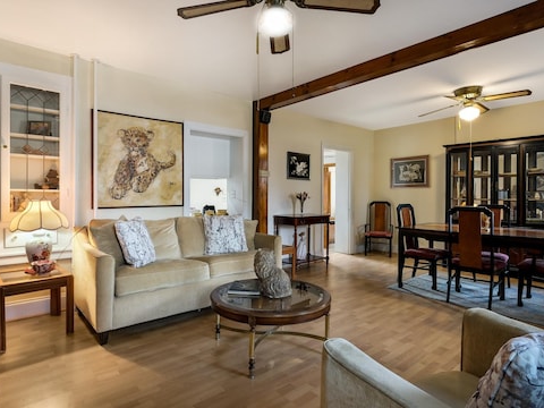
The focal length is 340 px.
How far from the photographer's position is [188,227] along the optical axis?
369 cm

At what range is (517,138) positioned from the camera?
16.3ft

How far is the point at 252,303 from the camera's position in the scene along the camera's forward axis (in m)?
2.28

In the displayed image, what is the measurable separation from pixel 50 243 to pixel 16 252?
0.32 m

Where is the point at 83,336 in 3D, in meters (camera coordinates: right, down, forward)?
(-1.53, 1.07, 2.67)

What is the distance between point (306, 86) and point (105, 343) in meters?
3.47

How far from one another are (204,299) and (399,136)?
5240mm

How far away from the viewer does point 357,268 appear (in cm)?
542

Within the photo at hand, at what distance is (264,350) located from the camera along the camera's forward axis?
2.48 metres

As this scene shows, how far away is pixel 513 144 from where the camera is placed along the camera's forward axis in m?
4.99

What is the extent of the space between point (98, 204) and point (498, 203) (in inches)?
215

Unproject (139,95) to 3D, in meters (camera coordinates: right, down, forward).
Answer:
(-1.54, -1.26, 3.86)

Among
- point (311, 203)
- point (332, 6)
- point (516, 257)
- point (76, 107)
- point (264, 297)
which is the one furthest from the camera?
point (311, 203)

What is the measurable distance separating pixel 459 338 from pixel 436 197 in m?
3.86

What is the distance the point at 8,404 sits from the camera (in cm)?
177

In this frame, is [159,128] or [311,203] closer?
[159,128]

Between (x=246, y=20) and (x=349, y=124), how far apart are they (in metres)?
4.21

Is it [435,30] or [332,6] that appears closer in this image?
[332,6]

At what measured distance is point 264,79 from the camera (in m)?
4.10

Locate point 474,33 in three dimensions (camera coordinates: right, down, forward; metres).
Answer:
(1.60, -1.35, 2.76)

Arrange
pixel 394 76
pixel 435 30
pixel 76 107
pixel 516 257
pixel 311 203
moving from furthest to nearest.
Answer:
pixel 311 203
pixel 516 257
pixel 394 76
pixel 76 107
pixel 435 30

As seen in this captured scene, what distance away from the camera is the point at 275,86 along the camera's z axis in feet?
14.4

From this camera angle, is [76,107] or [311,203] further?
[311,203]
